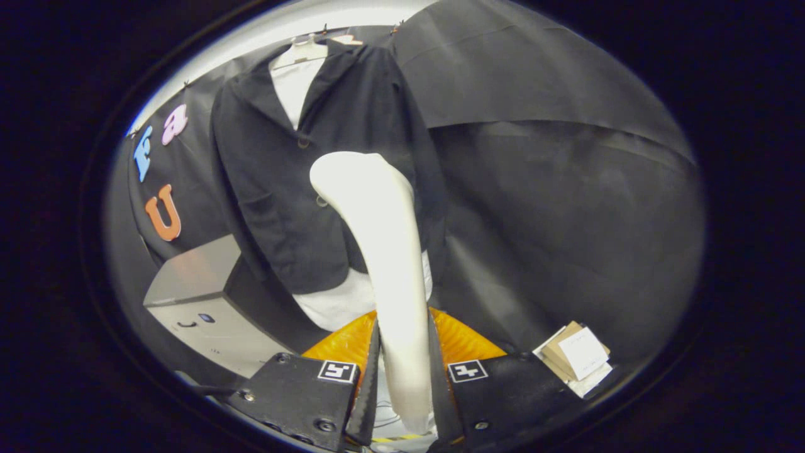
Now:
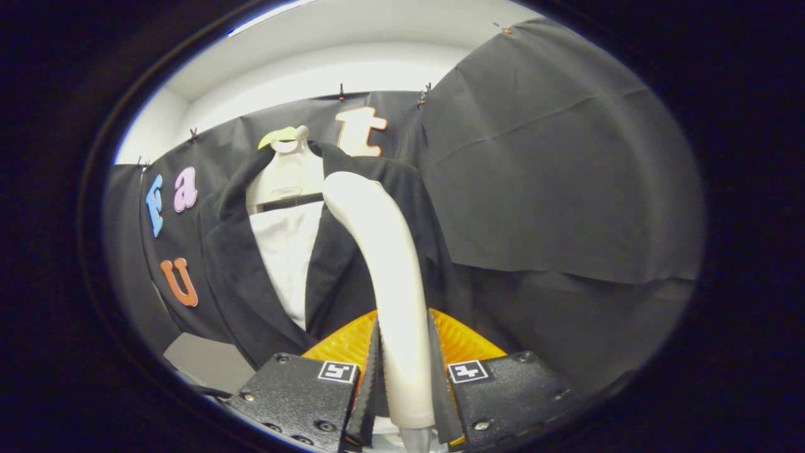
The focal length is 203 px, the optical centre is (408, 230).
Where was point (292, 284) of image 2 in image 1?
[296, 100]
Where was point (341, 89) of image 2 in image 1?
[325, 27]
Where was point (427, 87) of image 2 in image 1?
[401, 22]
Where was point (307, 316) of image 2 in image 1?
[304, 116]
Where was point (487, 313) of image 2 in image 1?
[452, 179]
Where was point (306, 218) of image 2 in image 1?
[314, 66]
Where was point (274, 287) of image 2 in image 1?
[282, 103]
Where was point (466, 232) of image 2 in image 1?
[427, 106]
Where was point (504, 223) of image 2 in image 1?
[456, 93]
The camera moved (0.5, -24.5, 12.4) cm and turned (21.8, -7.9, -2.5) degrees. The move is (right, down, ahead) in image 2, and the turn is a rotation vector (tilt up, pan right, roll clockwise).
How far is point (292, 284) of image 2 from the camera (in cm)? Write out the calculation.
Same point in image 1: (296, 100)
Lens distortion: too large to triangulate
Depth by eye ≈ 23.0 cm
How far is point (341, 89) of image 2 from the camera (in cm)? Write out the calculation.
Same point in image 1: (325, 27)
Lens distortion: too large to triangulate
Depth by eye ≈ 64.7 cm
